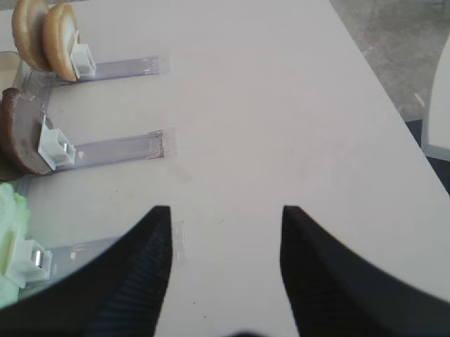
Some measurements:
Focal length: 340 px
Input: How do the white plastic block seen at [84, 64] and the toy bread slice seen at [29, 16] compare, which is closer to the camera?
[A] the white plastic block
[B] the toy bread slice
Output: [B]
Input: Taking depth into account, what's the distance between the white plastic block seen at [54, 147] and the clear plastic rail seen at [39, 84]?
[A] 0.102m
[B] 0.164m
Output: [B]
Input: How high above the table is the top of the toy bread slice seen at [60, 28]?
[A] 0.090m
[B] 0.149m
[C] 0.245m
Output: [A]
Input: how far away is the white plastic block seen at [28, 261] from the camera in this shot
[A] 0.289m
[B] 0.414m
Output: [A]
